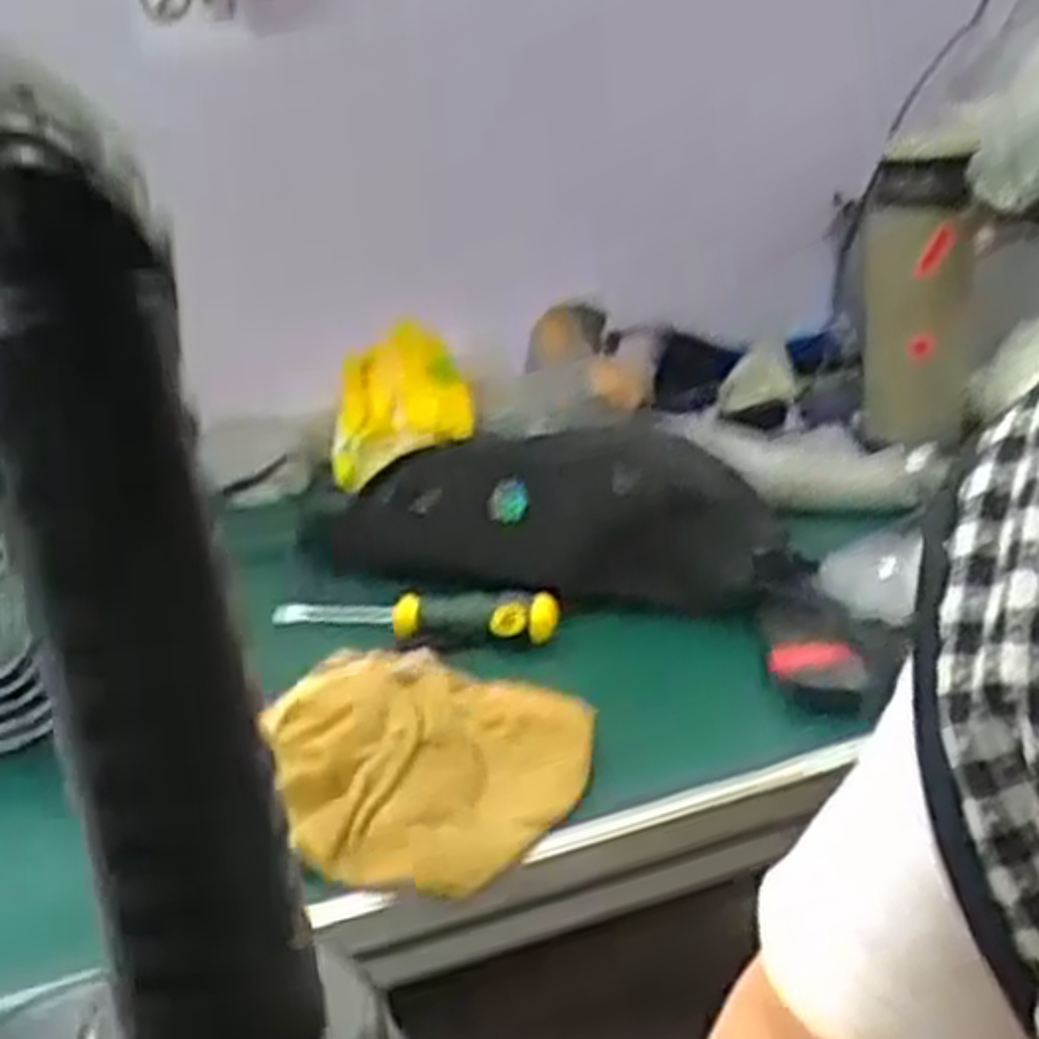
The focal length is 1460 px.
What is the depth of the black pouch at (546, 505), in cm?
83.5
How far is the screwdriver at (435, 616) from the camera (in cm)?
77.7
